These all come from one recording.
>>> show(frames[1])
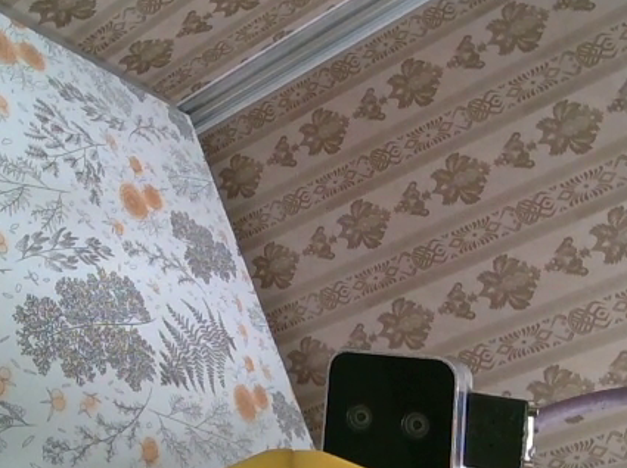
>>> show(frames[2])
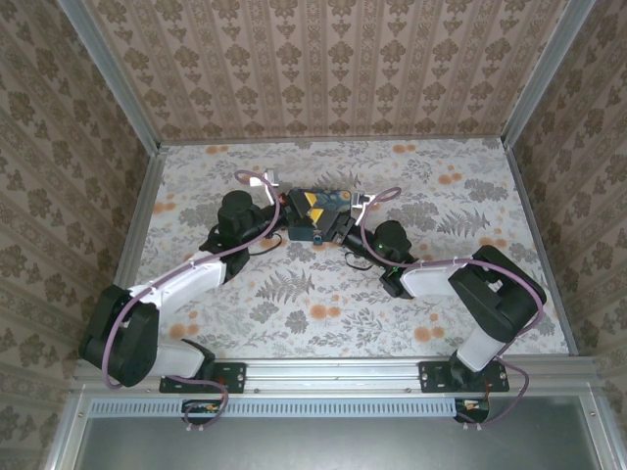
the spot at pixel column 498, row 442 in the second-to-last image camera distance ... 17 cm
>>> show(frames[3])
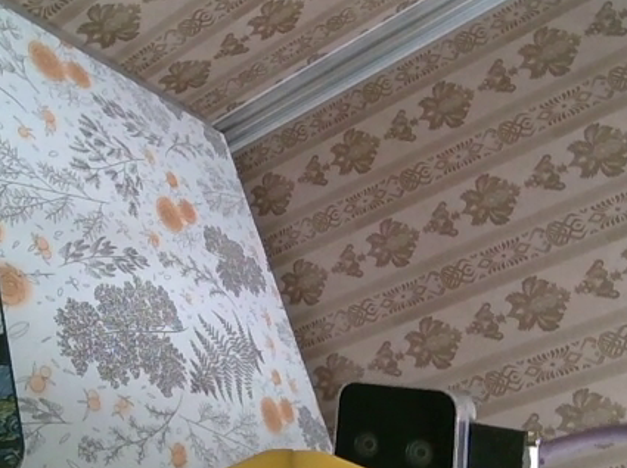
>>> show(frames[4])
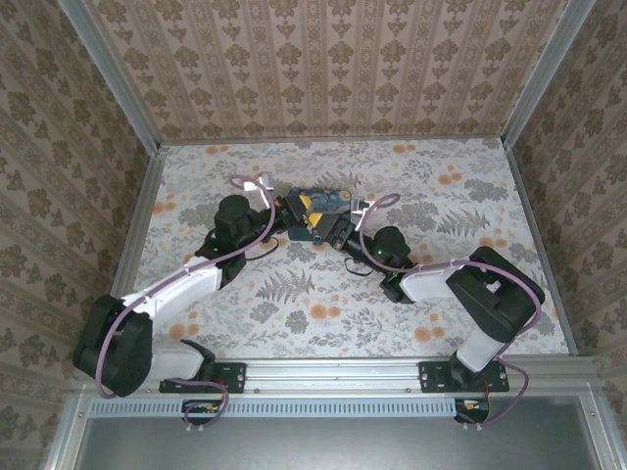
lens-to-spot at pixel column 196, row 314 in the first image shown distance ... 59 cm
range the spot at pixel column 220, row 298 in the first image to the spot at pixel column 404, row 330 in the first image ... 24 cm
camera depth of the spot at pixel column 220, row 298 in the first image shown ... 65 cm
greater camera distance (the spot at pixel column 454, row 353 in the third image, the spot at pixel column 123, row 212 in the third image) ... The spot at pixel column 454, row 353 in the third image
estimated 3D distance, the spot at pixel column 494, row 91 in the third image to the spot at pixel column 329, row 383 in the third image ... 44 cm
